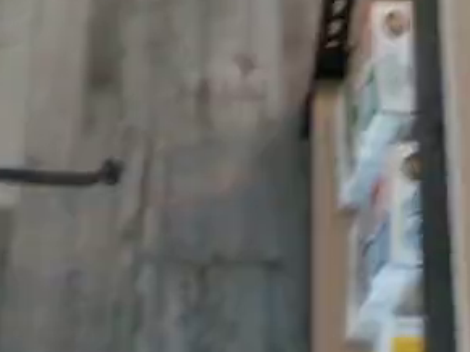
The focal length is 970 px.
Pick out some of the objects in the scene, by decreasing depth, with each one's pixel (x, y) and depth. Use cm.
white box: [380, 104], 89.4 cm
white and yellow box: [385, 257], 87.1 cm

